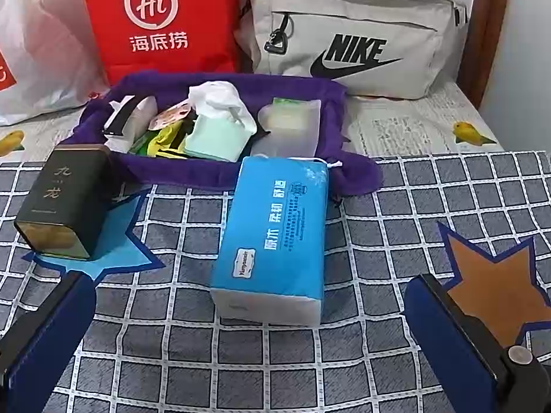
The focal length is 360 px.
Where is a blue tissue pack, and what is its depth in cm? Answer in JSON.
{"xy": [271, 260], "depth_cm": 28.2}
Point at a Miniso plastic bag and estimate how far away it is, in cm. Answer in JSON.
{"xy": [24, 65], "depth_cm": 46.6}
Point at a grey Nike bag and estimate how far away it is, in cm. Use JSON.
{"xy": [372, 31], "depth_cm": 50.0}
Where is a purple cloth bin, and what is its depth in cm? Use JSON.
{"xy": [359, 175], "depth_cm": 40.0}
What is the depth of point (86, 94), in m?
0.576
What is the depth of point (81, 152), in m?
0.389
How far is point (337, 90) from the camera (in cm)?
49.8
